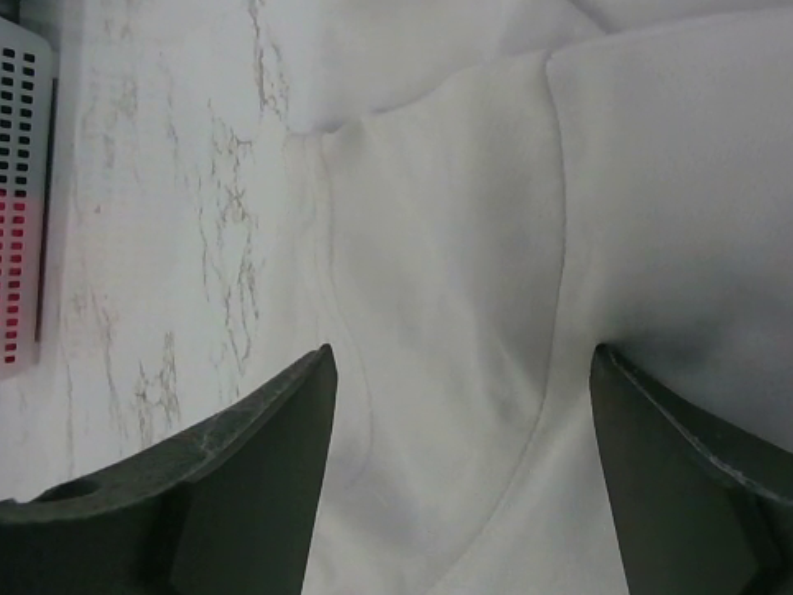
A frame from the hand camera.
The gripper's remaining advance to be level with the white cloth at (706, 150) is 2.5 centimeters.
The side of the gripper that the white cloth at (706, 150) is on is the right.
